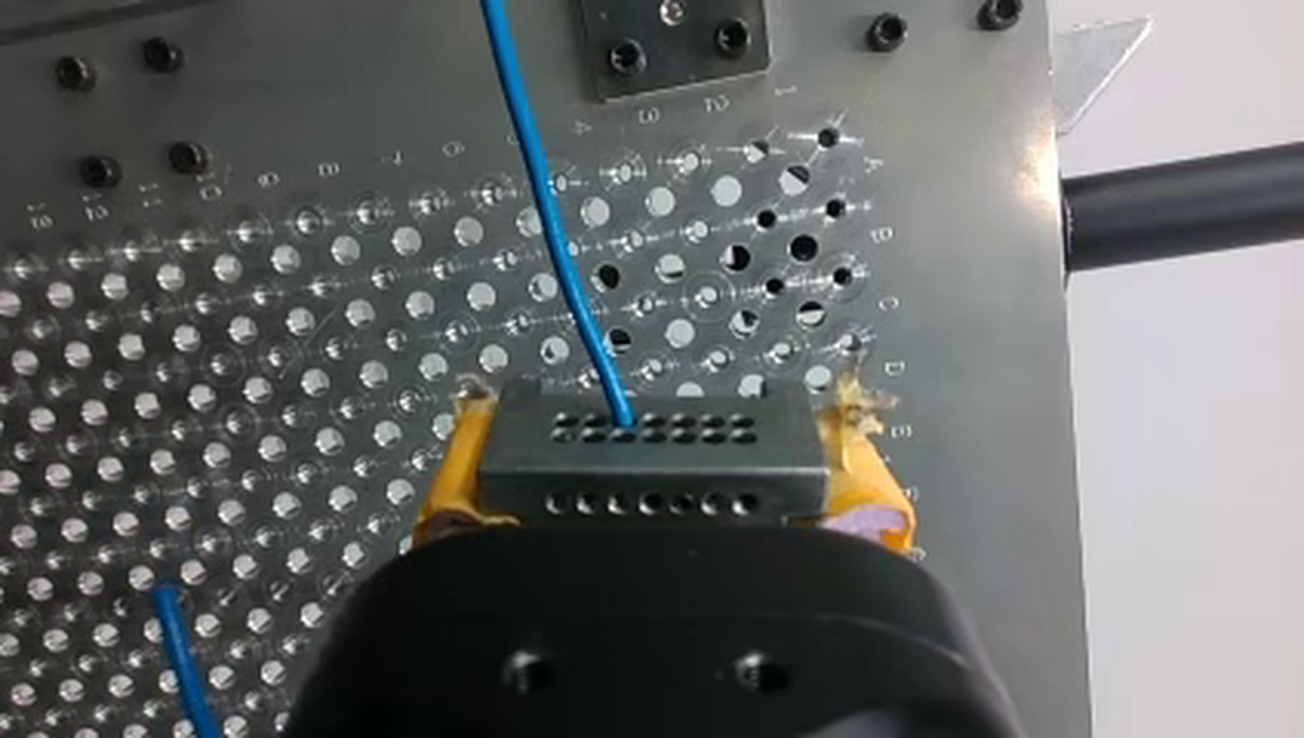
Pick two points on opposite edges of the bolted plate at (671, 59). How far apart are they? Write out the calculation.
True span ≈ 5.3 cm
Edges: (582, 50), (767, 50)
Span in the image = 767 - 582 = 185 px
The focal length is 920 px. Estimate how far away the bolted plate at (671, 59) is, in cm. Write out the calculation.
Depth = focal length · true span / span in the image = 920 · 5.3 / 185 = 26.4 cm
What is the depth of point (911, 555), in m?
0.29
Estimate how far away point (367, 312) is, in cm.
29.6
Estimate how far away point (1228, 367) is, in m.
0.30
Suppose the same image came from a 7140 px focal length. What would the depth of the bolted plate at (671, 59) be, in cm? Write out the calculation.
Depth = focal length · true span / span in the image = 7140 · 5.3 / 185 = 204.6 cm
